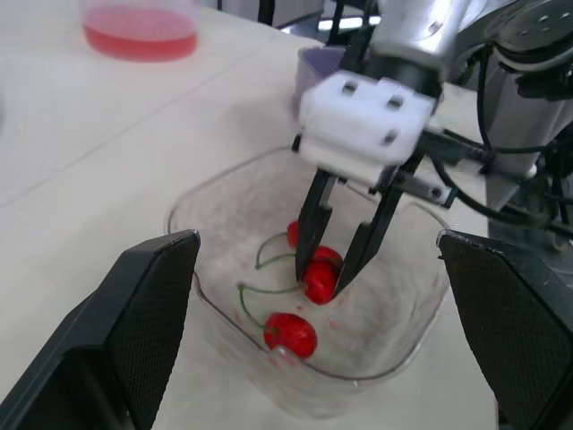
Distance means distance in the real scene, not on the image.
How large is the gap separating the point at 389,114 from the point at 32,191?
29.6 cm

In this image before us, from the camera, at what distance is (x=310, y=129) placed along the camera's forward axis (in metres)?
0.14

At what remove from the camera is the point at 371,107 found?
0.13 metres

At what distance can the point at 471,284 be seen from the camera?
84 millimetres

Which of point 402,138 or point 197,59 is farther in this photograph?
point 197,59

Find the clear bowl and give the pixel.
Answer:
(386, 355)

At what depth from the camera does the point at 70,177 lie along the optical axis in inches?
12.13

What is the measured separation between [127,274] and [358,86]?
0.12 meters

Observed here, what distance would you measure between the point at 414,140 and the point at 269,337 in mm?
145

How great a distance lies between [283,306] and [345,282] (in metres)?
0.05

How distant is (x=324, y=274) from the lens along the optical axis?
24.7cm

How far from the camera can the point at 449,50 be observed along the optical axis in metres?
0.18

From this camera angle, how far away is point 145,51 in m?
0.48

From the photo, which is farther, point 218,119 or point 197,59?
point 197,59

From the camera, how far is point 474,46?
21.3 cm

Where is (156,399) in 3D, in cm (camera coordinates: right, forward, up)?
(-2.6, 7.0, -3.7)

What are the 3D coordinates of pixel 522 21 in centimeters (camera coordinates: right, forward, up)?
(14.2, 21.0, 11.7)

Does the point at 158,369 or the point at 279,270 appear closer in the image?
the point at 158,369
